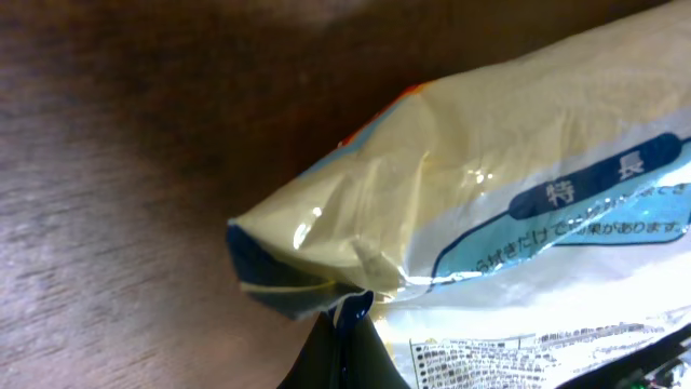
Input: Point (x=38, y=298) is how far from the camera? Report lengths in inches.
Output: The depth is 2.4in.
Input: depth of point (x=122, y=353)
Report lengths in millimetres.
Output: 78mm.
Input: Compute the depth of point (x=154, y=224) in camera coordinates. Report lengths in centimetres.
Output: Depth: 6.1cm.
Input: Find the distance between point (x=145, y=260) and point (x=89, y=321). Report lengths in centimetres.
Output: The distance is about 1.8cm.
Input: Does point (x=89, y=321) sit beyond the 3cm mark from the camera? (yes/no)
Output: Yes.
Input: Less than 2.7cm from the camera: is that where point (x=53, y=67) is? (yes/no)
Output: No.
